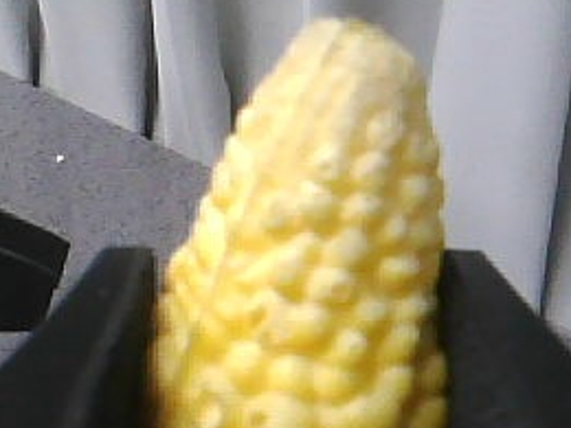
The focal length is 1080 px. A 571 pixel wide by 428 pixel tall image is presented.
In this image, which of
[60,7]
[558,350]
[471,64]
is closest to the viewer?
[558,350]

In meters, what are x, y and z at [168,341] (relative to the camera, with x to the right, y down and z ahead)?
(-0.011, 0.012, 0.108)

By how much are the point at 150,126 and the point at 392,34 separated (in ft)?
0.88

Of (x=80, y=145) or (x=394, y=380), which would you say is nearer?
(x=394, y=380)

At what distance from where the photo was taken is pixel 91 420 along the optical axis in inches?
3.61

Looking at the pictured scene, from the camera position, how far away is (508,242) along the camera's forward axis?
68.6 centimetres

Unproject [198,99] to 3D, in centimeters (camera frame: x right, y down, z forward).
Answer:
(-6.3, -8.2, 78.7)

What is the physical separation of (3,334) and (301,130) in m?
0.64

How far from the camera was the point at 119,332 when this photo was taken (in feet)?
0.33

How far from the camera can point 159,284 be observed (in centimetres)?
12.5

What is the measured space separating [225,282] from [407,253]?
0.68 inches

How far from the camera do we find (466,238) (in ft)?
2.33

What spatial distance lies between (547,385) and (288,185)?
0.03 metres

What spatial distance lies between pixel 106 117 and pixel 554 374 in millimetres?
812

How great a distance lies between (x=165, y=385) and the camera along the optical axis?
0.348 feet

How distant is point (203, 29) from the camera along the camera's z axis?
747mm

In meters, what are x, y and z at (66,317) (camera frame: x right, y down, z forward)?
(-0.019, 0.009, 0.100)

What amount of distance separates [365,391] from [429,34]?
570 millimetres

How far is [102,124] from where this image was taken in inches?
34.57

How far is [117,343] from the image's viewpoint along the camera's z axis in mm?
101

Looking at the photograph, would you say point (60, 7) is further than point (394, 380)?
Yes

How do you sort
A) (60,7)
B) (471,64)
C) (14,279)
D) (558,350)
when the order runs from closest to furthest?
(558,350), (14,279), (471,64), (60,7)

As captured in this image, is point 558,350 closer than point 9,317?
Yes
